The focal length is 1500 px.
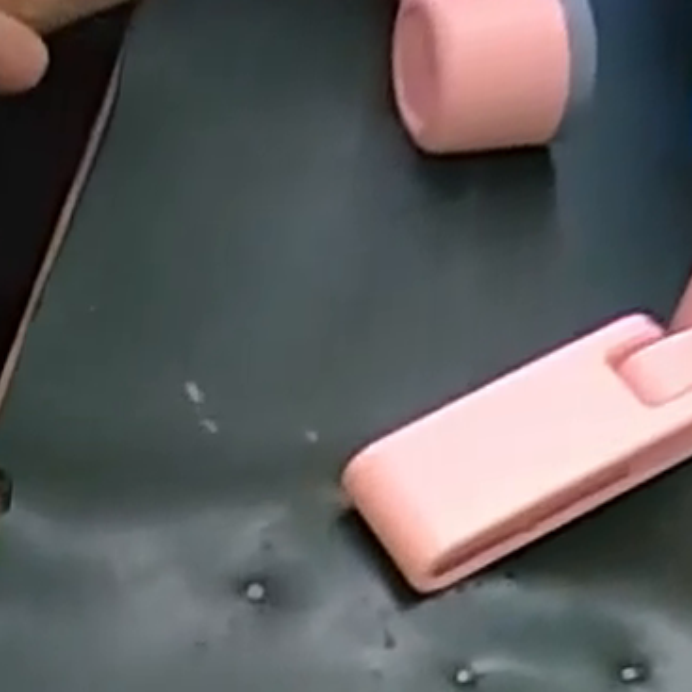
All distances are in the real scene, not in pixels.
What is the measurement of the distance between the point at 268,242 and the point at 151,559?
15.6cm

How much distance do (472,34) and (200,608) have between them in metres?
0.209

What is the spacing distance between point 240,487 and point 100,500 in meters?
0.040

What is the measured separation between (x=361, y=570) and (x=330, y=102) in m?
0.181

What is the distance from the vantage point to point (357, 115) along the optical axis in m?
0.527

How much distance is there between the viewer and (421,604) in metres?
0.409

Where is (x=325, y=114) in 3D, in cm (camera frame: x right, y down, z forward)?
(-0.7, -8.0, 52.5)

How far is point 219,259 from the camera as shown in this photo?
524 millimetres

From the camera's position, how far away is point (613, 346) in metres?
0.428

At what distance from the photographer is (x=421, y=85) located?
19.92 inches

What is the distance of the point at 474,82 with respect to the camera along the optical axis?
49.3cm

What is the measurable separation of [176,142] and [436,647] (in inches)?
8.11

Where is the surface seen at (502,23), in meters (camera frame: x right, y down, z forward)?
(0.049, -0.102, 0.487)

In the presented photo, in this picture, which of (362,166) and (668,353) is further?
(362,166)

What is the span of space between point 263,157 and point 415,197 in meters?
0.055

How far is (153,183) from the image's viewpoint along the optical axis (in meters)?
0.518

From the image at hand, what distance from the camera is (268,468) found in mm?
431

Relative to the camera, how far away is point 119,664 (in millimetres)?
382

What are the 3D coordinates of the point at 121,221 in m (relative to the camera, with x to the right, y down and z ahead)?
(-0.078, -0.043, 0.521)
